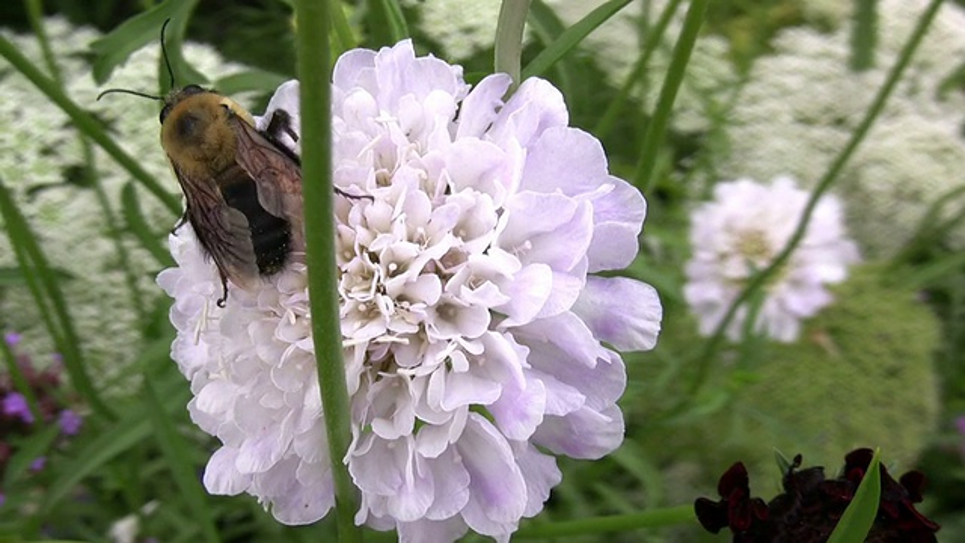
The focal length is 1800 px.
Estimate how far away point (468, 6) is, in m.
0.353
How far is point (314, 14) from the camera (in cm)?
19.2
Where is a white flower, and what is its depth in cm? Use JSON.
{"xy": [756, 246], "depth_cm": 46.4}
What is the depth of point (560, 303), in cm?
23.6
